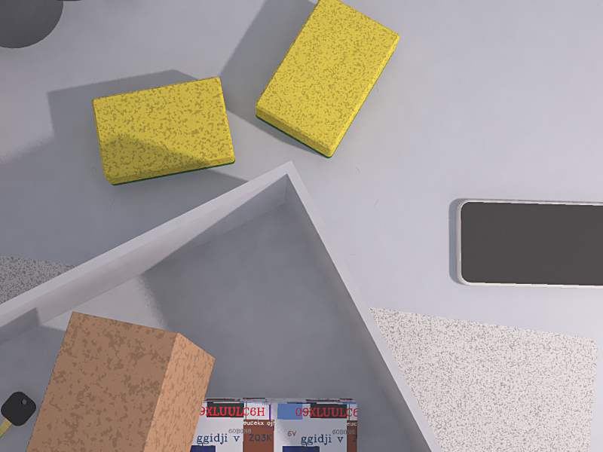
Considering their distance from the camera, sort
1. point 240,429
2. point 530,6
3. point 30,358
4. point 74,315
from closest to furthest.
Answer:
point 74,315, point 240,429, point 30,358, point 530,6

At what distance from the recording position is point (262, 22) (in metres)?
0.67

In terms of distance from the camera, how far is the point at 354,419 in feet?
1.90

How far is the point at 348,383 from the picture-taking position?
62.5 cm

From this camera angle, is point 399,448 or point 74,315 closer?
point 74,315

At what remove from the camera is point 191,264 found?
2.078 ft

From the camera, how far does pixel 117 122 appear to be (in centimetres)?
62.0

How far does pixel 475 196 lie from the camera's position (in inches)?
25.70

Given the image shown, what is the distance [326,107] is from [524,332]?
0.780 feet

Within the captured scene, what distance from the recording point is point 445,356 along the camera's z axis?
634 mm

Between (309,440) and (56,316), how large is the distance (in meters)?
0.22

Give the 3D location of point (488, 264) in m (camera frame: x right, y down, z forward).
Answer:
(0.148, 0.030, 0.637)

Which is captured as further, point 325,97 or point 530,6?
point 530,6

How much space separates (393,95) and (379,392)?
0.24m

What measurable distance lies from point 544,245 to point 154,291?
0.31 m

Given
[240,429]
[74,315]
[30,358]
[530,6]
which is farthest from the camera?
[530,6]

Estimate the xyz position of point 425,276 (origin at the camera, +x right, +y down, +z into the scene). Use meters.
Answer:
(0.099, 0.041, 0.642)

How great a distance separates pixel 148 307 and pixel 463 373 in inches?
9.94

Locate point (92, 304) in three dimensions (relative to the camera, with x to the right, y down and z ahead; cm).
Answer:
(-16.3, 6.1, 62.6)

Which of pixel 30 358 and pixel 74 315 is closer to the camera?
pixel 74 315

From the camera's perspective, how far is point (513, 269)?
637 millimetres

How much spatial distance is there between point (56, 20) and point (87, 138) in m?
0.10

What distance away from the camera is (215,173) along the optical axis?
2.124 ft
